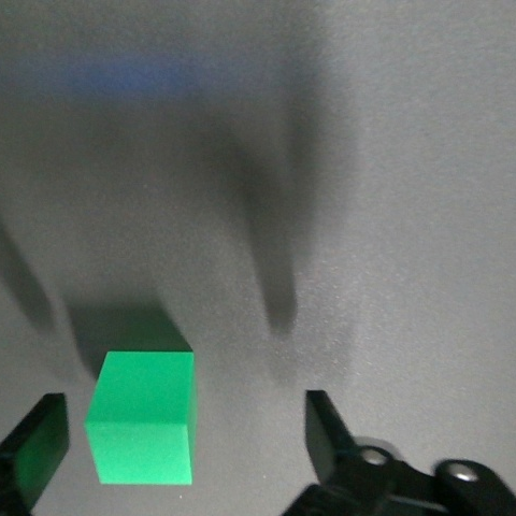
- What's the distance from the claw tips to the green cube at (x=140, y=425)?
a) 4.5 cm
b) 2.9 cm
- b)
